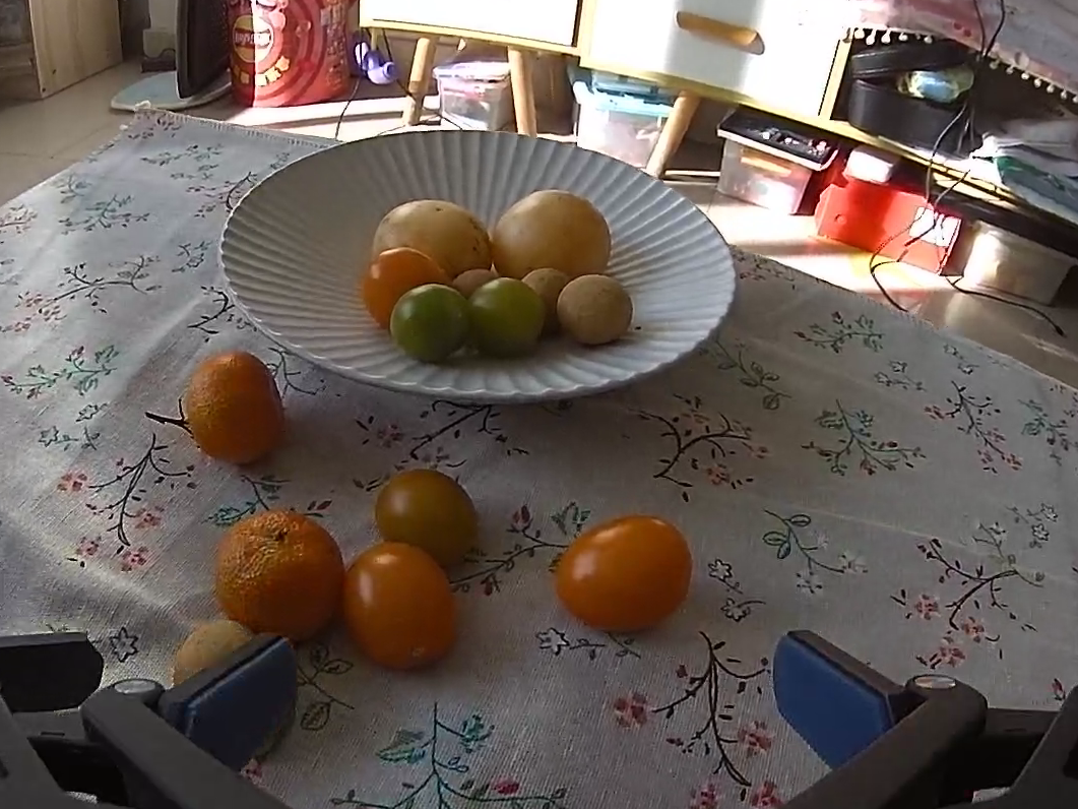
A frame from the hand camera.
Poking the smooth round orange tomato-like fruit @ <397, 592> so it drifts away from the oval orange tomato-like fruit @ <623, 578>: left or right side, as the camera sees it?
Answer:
Right
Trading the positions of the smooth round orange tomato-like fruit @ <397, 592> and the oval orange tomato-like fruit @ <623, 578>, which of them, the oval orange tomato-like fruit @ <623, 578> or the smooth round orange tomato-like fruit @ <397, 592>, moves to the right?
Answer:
The smooth round orange tomato-like fruit
